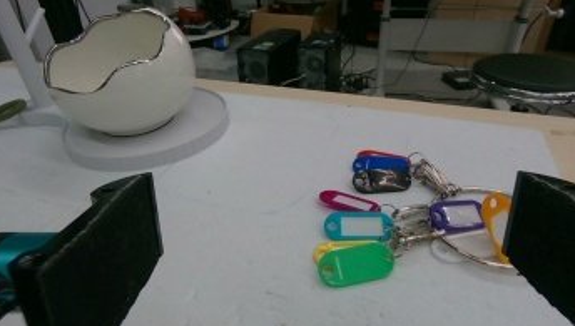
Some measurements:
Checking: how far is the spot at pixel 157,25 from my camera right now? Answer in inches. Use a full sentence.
The spot at pixel 157,25 sits 14 inches from the camera.
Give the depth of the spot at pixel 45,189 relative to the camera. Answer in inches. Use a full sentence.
The spot at pixel 45,189 lies at roughly 12 inches from the camera.
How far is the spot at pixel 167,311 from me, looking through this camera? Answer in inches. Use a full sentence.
The spot at pixel 167,311 sits 8 inches from the camera.
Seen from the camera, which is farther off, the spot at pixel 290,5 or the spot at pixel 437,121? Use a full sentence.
Looking at the spot at pixel 290,5 and the spot at pixel 437,121, the one further back is the spot at pixel 290,5.
